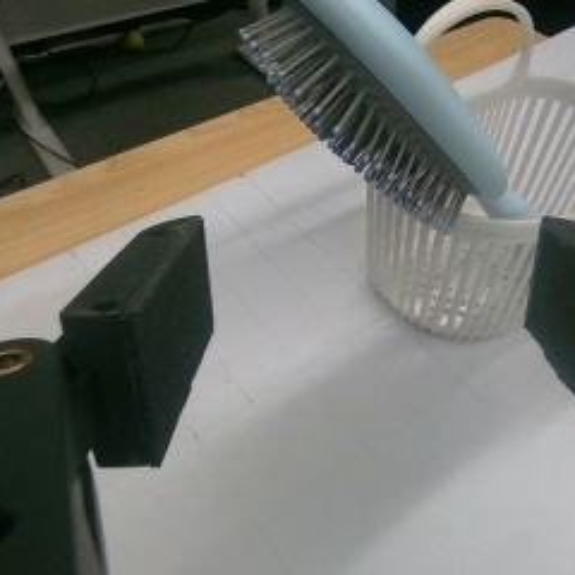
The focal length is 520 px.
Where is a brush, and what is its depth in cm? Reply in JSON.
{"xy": [343, 63], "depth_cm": 15.4}
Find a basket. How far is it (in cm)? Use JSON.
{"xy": [449, 279], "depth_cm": 24.3}
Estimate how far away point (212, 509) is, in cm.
22.3
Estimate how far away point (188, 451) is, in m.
0.238
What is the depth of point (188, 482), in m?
0.229
